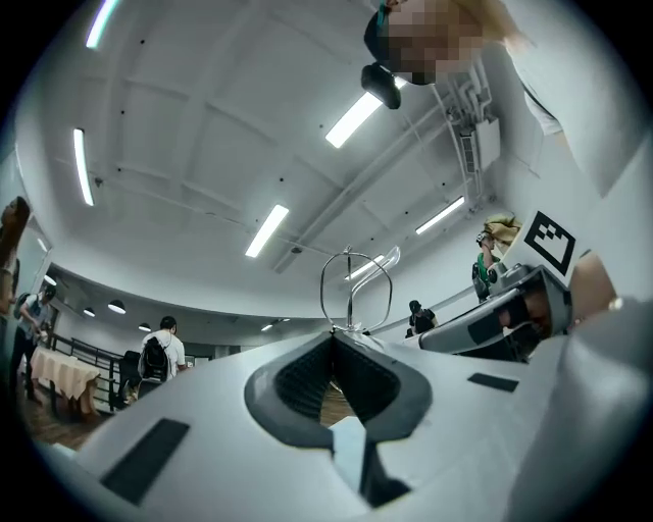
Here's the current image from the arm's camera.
Query: From the camera, how far is the point at <346, 203>?
Result: 9.4 ft
Query: When you look at this picture and think about how far things are from the camera, which would you say is nearer, the point at <440, 315> or the point at <268, 158>?
Result: the point at <268, 158>
Query: What's the distance between the point at <440, 315> and the point at <346, 203>?
Result: 12.4 ft
Query: Less than 3.3 ft between the lens and the point at <217, 160>? (yes/no)
Result: no
